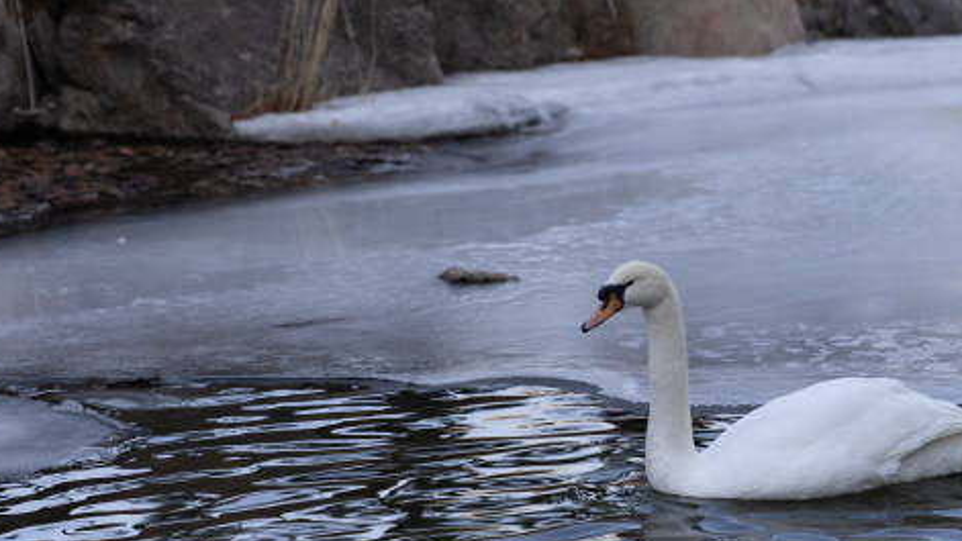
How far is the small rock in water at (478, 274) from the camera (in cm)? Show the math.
Edges: (437, 276), (518, 276)
Physical size ≈ 33.4 cm
Size in pixels = 518 - 437 = 81 px
Focal length ≈ 1970 px
Depth = focal length · physical size / size in pixels = 1970 · 33.4 / 81 = 812.3 cm
